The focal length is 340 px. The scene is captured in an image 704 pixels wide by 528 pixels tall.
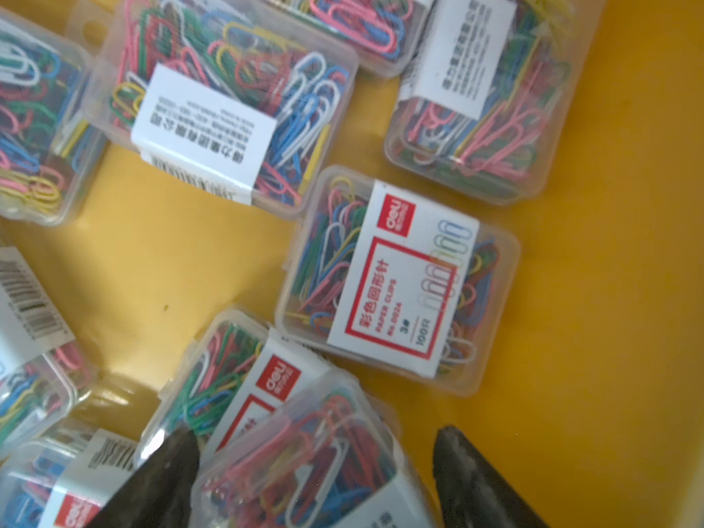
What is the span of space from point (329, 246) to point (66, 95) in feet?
0.291

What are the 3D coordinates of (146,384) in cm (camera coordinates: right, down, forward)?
(-7.2, 3.9, 11.2)

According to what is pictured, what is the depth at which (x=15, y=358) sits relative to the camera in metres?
0.084

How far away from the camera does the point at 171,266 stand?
4.36 inches

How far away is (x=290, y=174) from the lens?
9.8 cm

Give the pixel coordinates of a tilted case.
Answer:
(313, 478)

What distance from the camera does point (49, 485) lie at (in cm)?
8.8

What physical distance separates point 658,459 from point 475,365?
0.139 ft

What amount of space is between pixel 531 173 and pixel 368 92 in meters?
0.059

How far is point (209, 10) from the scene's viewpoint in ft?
0.294

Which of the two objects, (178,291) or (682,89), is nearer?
(682,89)

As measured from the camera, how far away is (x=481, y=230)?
0.109 meters

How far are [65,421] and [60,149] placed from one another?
8.2cm

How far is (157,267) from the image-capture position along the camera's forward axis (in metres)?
0.110

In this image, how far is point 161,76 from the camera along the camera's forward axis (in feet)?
0.282

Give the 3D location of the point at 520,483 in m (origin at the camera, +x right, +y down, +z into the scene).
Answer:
(0.042, 0.052, 0.094)

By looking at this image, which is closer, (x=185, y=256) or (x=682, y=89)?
(x=682, y=89)
